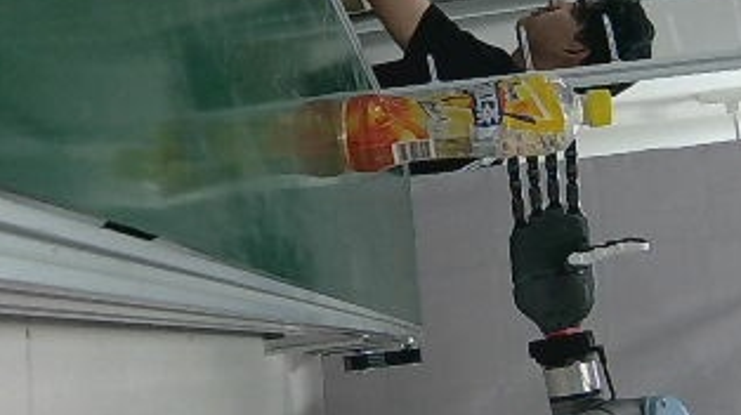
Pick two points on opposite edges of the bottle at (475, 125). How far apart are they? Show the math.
Actual size: about 6.0 cm
Endpoints: (471, 83), (478, 156)
Size in the image = sqrt((478 - 471)^2 + (156 - 83)^2) = 73 px
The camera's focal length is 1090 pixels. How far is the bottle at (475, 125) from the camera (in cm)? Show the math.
Depth = focal length * actual size / size in the image = 1090 * 6.0 / 73 = 89.6 cm
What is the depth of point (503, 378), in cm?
180.3
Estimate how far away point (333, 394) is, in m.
1.82
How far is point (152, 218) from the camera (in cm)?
34.6
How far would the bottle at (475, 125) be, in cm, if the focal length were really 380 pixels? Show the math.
Depth = focal length * actual size / size in the image = 380 * 6.0 / 73 = 31.2 cm
